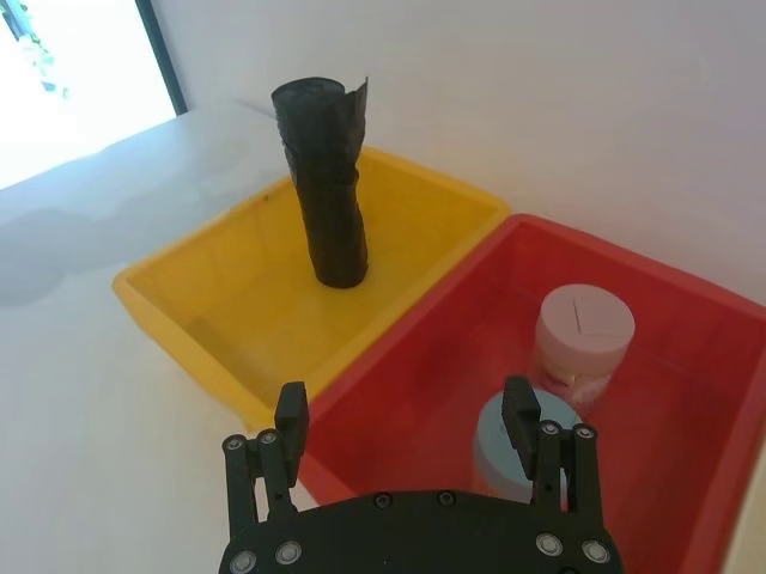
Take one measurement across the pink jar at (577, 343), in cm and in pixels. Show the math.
Actual span: about 4.7 cm
Edges: (537, 320), (617, 366)
Span in pixels = sqrt((617 - 537)^2 + (366 - 320)^2) = 92 px
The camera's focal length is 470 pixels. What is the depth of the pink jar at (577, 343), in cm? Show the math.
Depth = focal length * actual span / span in pixels = 470 * 4.7 / 92 = 24.0 cm
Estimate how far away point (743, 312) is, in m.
0.264
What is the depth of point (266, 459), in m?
0.141
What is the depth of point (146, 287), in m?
0.351
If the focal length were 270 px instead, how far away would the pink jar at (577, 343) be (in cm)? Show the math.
Depth = focal length * actual span / span in pixels = 270 * 4.7 / 92 = 13.8 cm
